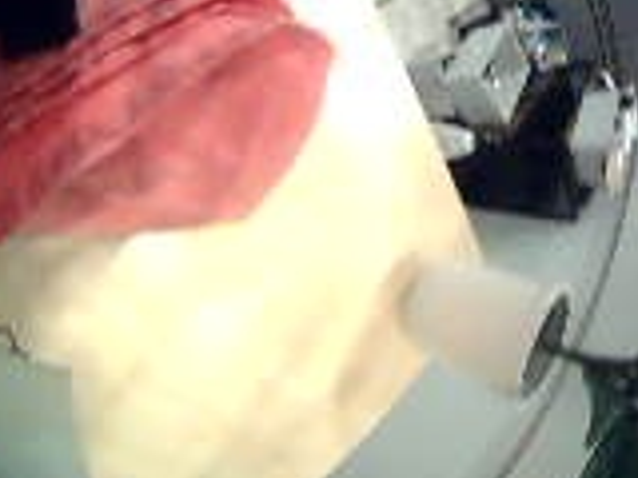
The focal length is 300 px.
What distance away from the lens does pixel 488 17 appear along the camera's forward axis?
3.677 feet

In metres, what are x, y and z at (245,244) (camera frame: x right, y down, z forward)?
(-0.081, 0.008, 0.336)

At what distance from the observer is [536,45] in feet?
3.346

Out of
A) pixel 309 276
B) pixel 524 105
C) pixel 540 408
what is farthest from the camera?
pixel 524 105

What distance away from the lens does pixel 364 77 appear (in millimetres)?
343

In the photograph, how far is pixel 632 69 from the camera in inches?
35.08

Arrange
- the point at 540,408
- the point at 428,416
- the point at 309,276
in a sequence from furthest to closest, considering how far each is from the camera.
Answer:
the point at 428,416 → the point at 540,408 → the point at 309,276

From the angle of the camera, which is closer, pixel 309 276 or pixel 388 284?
pixel 309 276

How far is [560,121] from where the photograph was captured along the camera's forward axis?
1.061 m

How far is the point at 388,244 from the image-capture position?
1.418 ft

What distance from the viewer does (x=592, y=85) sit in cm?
86.5

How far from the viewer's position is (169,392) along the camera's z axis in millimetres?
335

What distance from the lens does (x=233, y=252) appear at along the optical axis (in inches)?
13.09

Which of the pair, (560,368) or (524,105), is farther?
(524,105)

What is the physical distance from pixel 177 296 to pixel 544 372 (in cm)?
50.9

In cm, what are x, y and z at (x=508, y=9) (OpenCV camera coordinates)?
(96.5, -118.2, 104.6)

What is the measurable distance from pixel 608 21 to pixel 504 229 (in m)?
1.359

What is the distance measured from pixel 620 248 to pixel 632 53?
124.4 cm

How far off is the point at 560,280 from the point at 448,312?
0.801 meters

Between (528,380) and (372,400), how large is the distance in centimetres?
25.5

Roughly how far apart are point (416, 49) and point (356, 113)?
3.946 ft

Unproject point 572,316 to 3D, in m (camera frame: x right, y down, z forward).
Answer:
(0.775, 0.302, 0.749)

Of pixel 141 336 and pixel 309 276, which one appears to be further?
pixel 309 276
